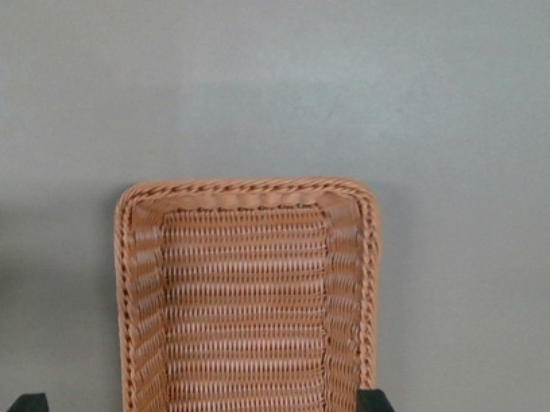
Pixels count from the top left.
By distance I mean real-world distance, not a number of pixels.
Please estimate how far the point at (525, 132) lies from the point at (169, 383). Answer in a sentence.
The distance from the point at (525, 132) to the point at (169, 383) is 455 millimetres.
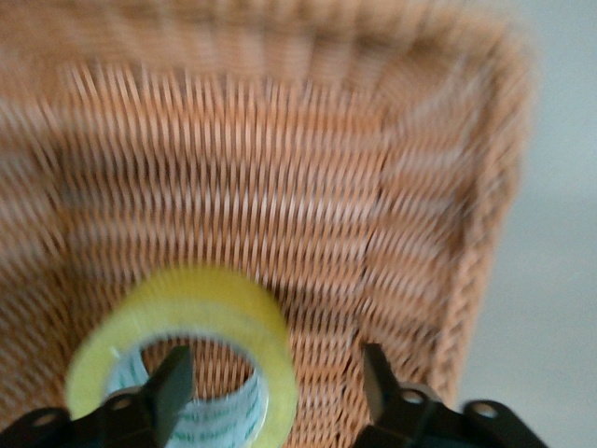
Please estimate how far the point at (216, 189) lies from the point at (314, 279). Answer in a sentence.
The distance from the point at (216, 189) to the point at (314, 279) is 76 millimetres.
